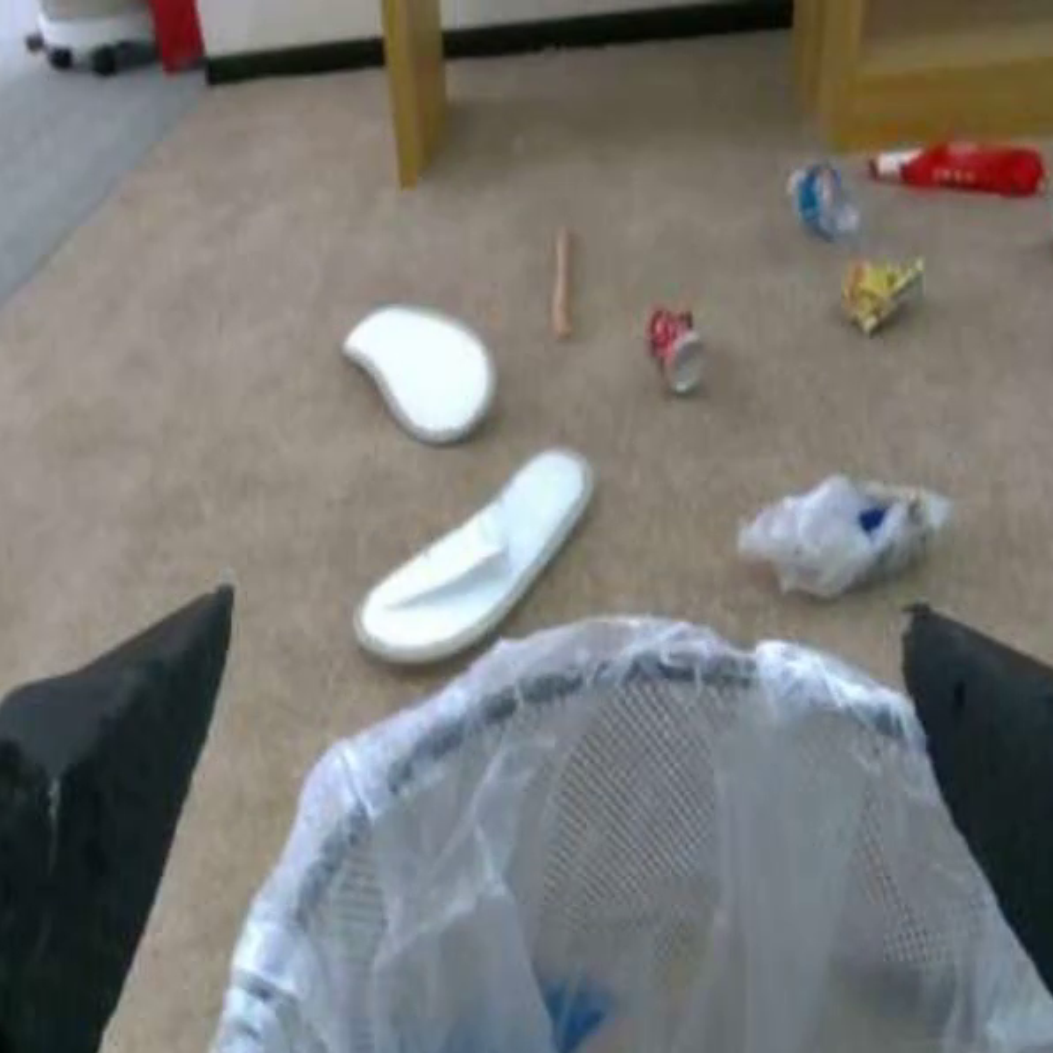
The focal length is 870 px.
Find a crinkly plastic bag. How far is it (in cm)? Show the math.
Location: (840, 536)
Opposite edges: (774, 566), (933, 493)
Size in pixels = sqrt((933 - 774)^2 + (566 - 493)^2) = 175 px
Real size: about 13.7 cm
Depth = focal length * real size / size in pixels = 870 * 13.7 / 175 = 68.1 cm
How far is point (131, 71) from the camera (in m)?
2.107
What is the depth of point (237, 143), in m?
1.634
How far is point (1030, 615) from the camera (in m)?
0.659
